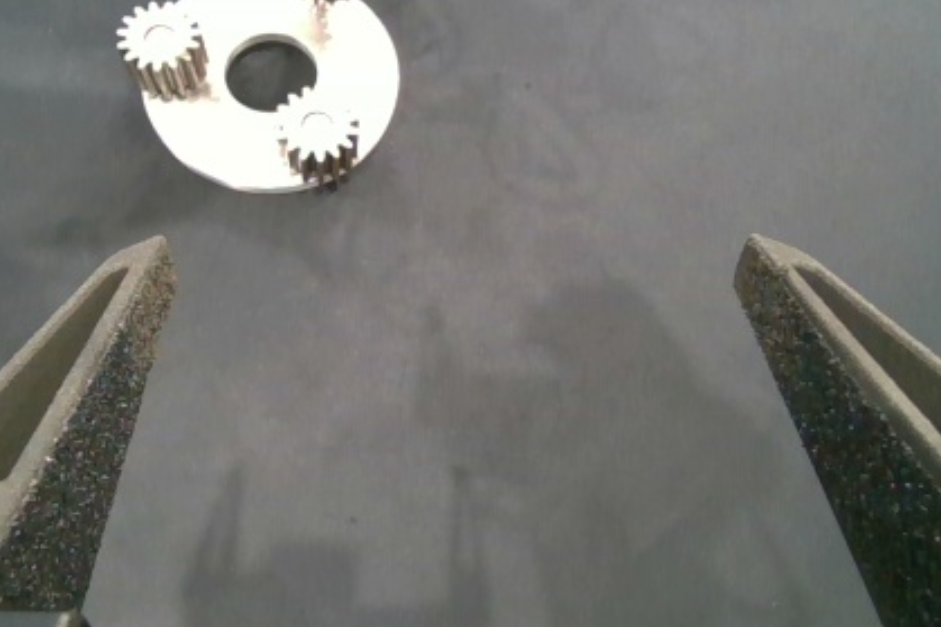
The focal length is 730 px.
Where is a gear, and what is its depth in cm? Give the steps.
Position in the image: (160, 37)
Edges: (147, 8), (182, 97)
Size in the image = sqrt((182 - 147)^2 + (97 - 8)^2) = 96 px
True size ≈ 4.7 cm
Distance = focal length * true size / size in the image = 730 * 4.7 / 96 = 35.7 cm
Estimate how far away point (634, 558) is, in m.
0.338
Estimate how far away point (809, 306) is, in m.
0.103
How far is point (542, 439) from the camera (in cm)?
35.2
